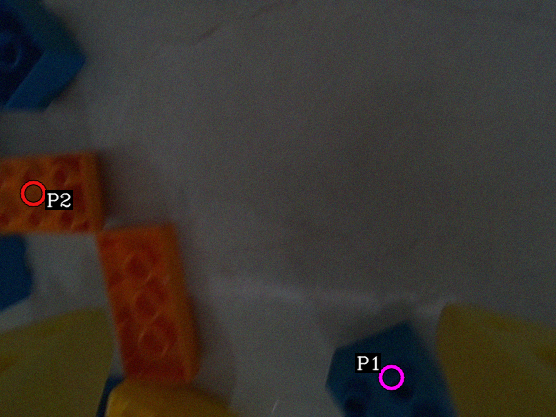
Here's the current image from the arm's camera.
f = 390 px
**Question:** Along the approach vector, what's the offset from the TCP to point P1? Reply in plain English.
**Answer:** Estimated 12 mm.

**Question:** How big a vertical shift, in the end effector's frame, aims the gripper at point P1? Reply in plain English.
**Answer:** 34 mm down in the tool frame.

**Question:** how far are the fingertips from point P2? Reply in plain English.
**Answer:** About 118 mm straight-line.

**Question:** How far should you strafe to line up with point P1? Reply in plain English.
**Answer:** 37 mm right or so.

